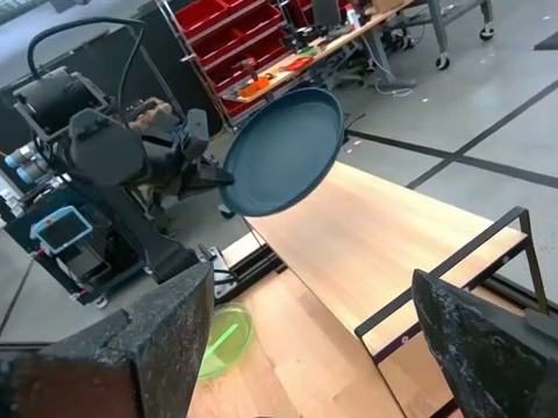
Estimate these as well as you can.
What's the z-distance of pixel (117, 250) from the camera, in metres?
2.83 meters or so.

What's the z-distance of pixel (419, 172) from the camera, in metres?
2.37 meters or so.

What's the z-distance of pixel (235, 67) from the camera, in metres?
4.23 meters or so.

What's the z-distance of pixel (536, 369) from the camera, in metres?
0.06 meters or so.

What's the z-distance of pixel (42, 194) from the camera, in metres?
2.43 meters or so.

